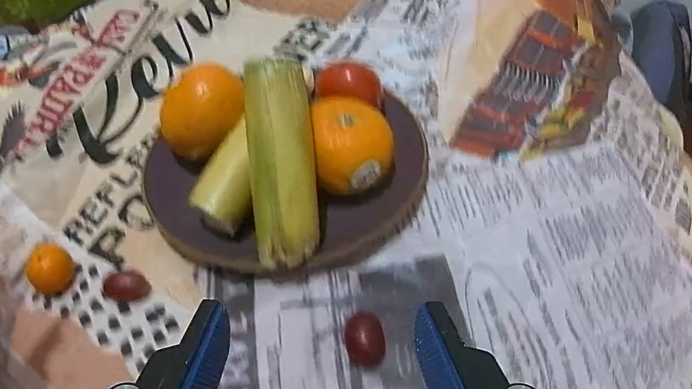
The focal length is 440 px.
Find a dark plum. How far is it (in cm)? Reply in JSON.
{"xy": [365, 337], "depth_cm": 20.5}
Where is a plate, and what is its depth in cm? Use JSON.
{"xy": [402, 178], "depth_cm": 27.0}
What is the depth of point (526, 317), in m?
0.214
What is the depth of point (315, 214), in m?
0.228
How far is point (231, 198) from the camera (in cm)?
24.1
